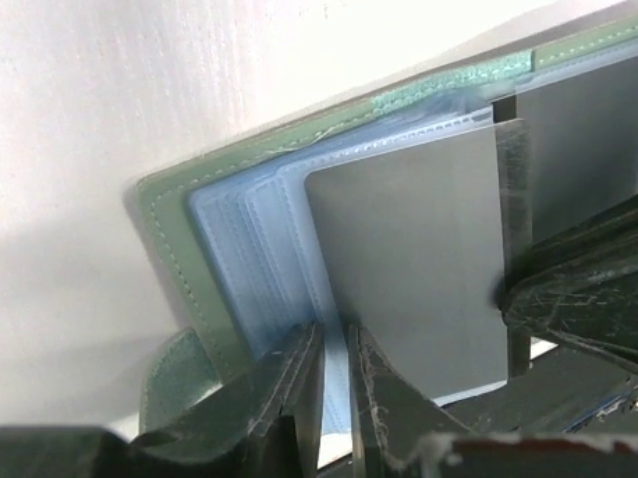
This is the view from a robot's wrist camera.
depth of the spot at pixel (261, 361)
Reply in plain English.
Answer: The spot at pixel (261, 361) sits about 10.9 cm away.
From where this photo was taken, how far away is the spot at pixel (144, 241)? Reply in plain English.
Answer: The camera is 12.3 cm from the spot at pixel (144, 241).
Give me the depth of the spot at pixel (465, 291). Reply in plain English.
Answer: Approximately 15.6 cm.
